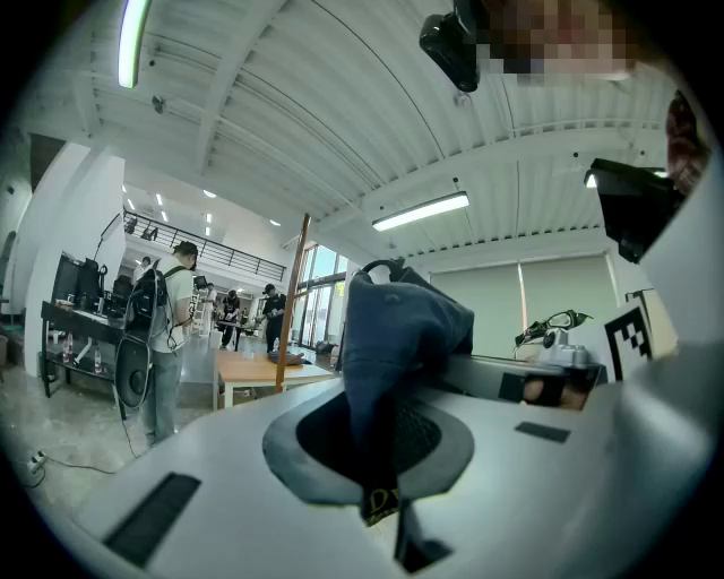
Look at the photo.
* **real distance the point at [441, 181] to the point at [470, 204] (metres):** 0.69
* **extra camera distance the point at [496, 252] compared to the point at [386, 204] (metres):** 0.39
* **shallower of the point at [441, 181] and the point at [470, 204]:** point at [441, 181]
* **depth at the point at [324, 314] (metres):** 5.63
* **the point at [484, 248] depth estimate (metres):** 2.66
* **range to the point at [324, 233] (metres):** 2.86
